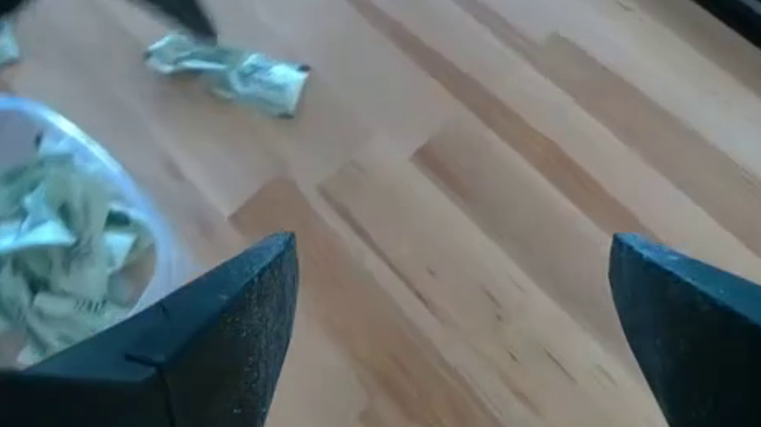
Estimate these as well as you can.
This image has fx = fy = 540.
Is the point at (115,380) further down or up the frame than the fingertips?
down
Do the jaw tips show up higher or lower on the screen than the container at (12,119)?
lower
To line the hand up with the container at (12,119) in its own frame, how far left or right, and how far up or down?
left: 24.1 cm / down: 2.9 cm
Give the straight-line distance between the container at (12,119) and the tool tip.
31.3 cm
